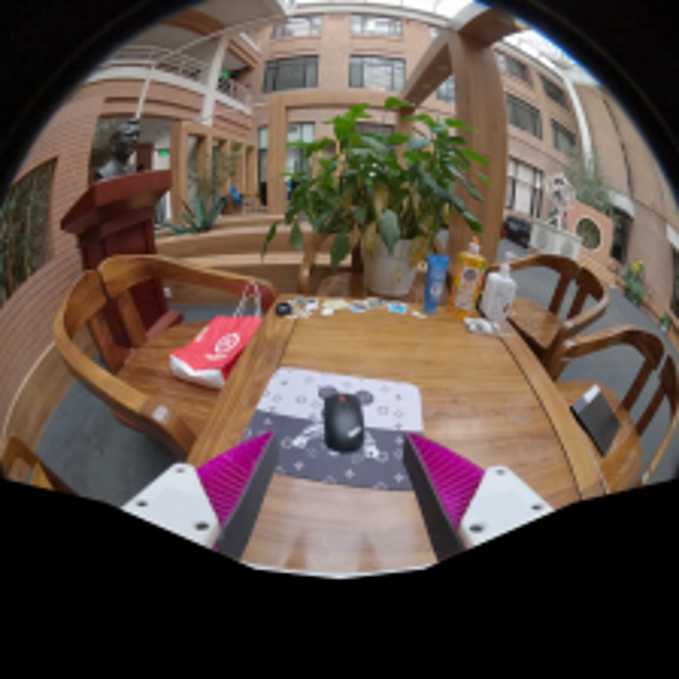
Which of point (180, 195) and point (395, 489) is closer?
point (395, 489)

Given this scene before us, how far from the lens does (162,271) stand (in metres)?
0.835

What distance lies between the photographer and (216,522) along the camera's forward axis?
6.5 cm

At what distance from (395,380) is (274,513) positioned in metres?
0.305

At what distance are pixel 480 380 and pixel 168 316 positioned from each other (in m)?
1.812

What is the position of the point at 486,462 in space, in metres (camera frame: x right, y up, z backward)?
(0.213, -0.180, -0.311)

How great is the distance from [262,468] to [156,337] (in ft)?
3.278

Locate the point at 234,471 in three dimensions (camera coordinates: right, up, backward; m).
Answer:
(-0.050, -0.063, -0.107)

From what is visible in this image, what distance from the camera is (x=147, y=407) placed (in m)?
0.371

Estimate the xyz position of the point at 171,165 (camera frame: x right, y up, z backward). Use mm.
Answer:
(-3342, 3438, -3518)

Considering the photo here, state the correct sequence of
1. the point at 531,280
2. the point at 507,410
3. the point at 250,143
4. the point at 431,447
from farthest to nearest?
the point at 250,143 → the point at 531,280 → the point at 507,410 → the point at 431,447

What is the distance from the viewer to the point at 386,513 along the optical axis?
0.849 ft

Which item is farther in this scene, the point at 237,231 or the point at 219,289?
the point at 237,231

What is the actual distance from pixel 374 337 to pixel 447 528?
0.516 meters

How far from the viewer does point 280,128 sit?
3394 mm

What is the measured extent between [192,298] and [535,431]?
2356 millimetres

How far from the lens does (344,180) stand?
918 mm

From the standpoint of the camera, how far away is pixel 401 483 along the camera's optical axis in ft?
0.963

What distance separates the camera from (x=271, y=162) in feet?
12.481

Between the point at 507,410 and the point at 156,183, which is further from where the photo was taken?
the point at 156,183

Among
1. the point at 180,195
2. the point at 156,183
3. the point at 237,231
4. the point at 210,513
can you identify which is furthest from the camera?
the point at 180,195

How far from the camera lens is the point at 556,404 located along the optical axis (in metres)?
0.391

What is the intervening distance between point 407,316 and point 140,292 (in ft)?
5.066
